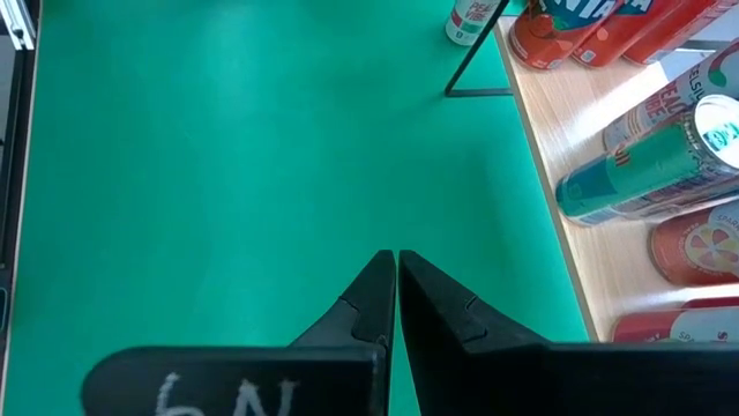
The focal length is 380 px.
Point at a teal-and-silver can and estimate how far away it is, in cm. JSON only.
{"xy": [663, 166], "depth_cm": 24.5}
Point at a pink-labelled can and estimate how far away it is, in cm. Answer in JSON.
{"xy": [704, 324], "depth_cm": 24.5}
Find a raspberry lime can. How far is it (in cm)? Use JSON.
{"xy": [555, 23], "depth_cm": 33.2}
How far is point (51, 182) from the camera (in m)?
0.41
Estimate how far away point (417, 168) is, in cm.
49.9
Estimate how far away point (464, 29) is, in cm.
54.2
